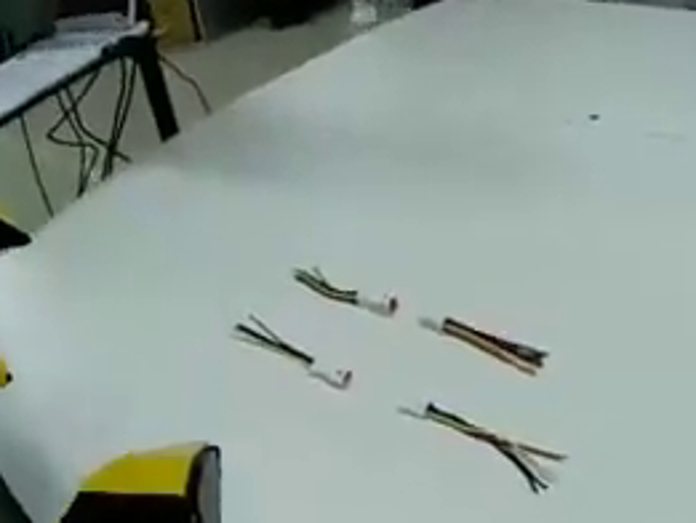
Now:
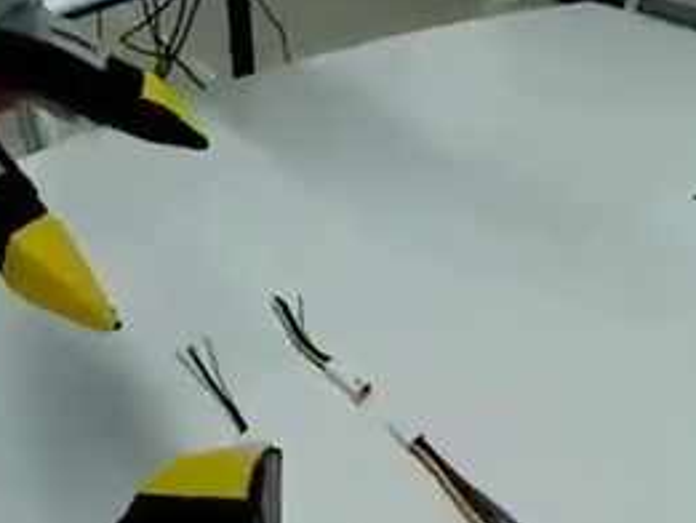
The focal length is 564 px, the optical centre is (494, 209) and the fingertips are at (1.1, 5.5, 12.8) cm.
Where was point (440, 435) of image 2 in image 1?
[461, 315]
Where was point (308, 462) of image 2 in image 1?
[372, 364]
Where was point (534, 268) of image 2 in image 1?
[485, 196]
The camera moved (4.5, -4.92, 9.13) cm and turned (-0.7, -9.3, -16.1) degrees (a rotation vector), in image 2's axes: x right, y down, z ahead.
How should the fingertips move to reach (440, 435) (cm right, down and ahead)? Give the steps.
Match in image 1: (461, 315)
Lens distortion: too large to triangulate
Depth ≈ 26.1 cm
Right of the camera ≈ -2.7 cm
Down from the camera ≈ 11.1 cm
Offset = (right, down, depth) - fingertips = (-2.7, 11.1, 26.1) - (1.1, 5.5, 12.8) = (-3.8, 5.6, 13.3) cm
Between the fingers? no
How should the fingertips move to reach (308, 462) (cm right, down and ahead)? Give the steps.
Match in image 1: (372, 364)
Lens distortion: too large to triangulate
Depth ≈ 23.7 cm
Right of the camera ≈ -8.8 cm
Down from the camera ≈ 12.0 cm
Offset = (right, down, depth) - fingertips = (-8.8, 12.0, 23.7) - (1.1, 5.5, 12.8) = (-9.9, 6.5, 10.9) cm
Between the fingers? no
